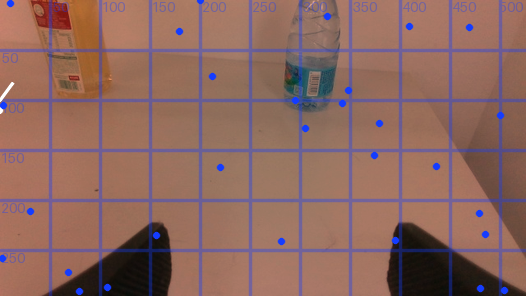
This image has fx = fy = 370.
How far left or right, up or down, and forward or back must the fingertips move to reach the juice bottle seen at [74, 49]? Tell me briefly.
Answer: 22.9 cm to the left, 3.1 cm up and 34.9 cm forward in the hand's frame.
